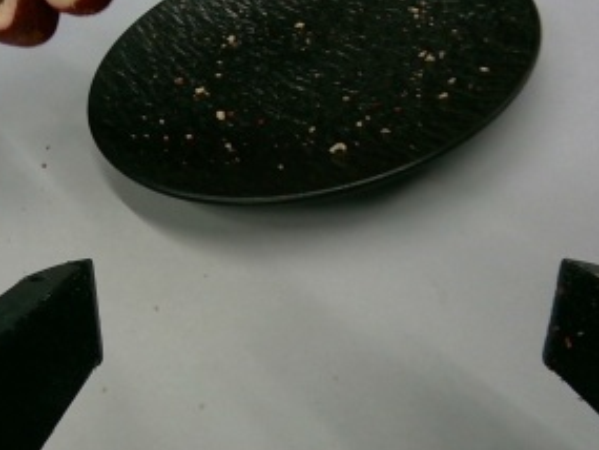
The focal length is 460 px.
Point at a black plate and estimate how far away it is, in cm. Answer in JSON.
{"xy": [284, 89], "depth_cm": 21.8}
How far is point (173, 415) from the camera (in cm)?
14.2
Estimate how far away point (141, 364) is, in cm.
15.4
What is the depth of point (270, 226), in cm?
18.0
